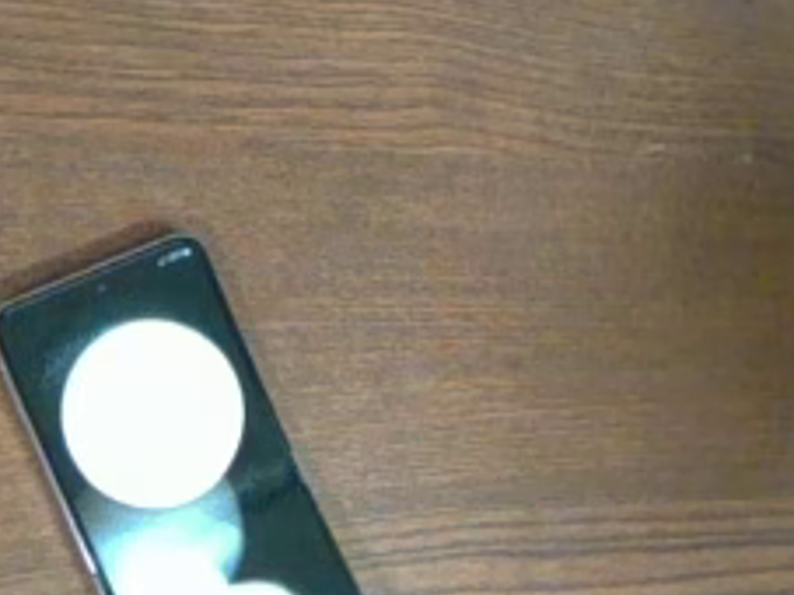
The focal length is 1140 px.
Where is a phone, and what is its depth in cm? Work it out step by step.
Pixel: (208, 544)
Opposite edges: (99, 576), (302, 482)
Apparent size = √((302 − 99)² + (576 − 482)²) = 224 px
True size ≈ 6.8 cm
Distance = focal length × true size ÷ apparent size = 1140 × 6.8 ÷ 224 = 34.6 cm
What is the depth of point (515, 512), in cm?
39.2
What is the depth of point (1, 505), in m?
0.329
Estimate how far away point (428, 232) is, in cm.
40.2
